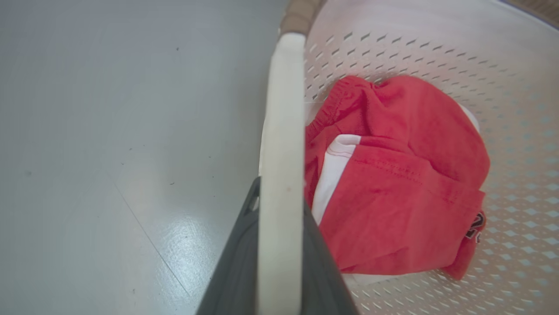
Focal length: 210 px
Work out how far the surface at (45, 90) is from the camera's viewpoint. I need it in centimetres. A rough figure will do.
approx. 16 centimetres
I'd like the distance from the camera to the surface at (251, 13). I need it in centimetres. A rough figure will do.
approx. 20 centimetres
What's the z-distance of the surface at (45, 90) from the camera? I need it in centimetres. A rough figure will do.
approx. 16 centimetres
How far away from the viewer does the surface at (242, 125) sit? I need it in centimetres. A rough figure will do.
approx. 19 centimetres
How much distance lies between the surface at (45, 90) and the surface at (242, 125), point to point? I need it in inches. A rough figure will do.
approx. 6 inches
